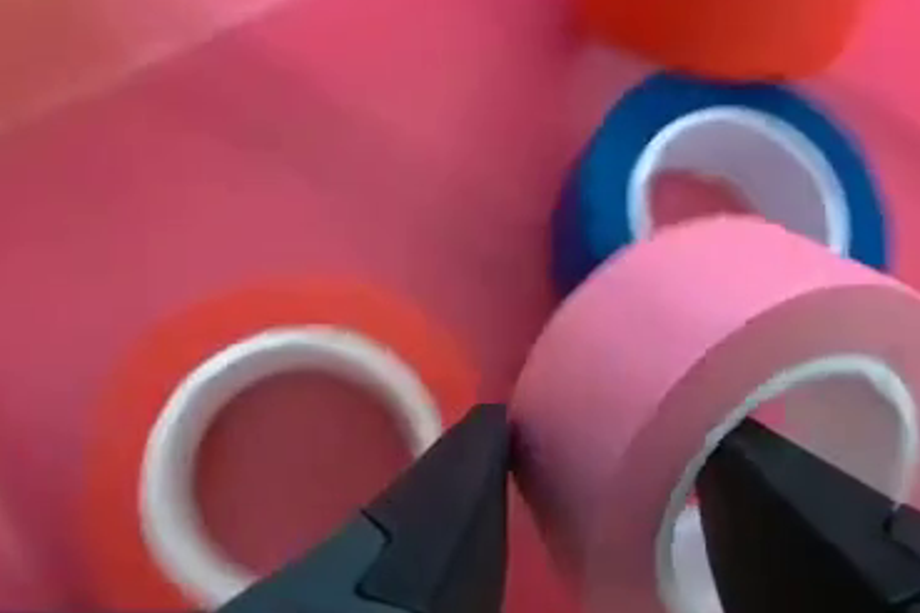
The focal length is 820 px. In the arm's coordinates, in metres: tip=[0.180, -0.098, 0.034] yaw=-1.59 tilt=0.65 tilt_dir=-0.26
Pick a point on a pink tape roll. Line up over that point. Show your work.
Pink tape roll: at (726, 322)
Where the gripper would land: (621, 447)
Error right in the picture ≈ 0.007 m
Error up in the picture ≈ 0.012 m
Picture right, in the arm's axes = (cos(yaw), sin(yaw)) = (cos(-1.59), sin(-1.59)) = (-0.019, -1.000)
Picture up, in the arm's axes = (-sin(yaw), cos(yaw)) = (1.000, -0.019)
Move = error right × picture right + error up × picture up = 0.007 × (-0.019, -1.000) + 0.012 × (1.000, -0.019) = (0.012, -0.007) m
New position = tip + move = (0.180, -0.098) + (0.012, -0.007) = (0.192, -0.105) m
Length of the move = √(0.012² + (-0.007)²) = 0.014 m
Already lined up (within 0.02 m)? 0.014 < 0.02, so yes
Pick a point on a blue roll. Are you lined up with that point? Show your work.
Blue roll: at (741, 135)
Where the gripper would land: (621, 447)
Error right in the picture ≈ 0.032 m
Error up in the picture ≈ 0.063 m
Picture right, in the arm's axes = (cos(yaw), sin(yaw)) = (cos(-1.59), sin(-1.59)) = (-0.019, -1.000)
Picture up, in the arm's axes = (-sin(yaw), cos(yaw)) = (1.000, -0.019)
Move = error right × picture right + error up × picture up = 0.032 × (-0.019, -1.000) + 0.063 × (1.000, -0.019) = (0.062, -0.033) m
New position = tip + move = (0.180, -0.098) + (0.062, -0.033) = (0.242, -0.131) m
Length of the move = √(0.062² + (-0.033)²) = 0.070 m
Lined up (within 0.02 m)? 0.070 ≥ 0.02, so no
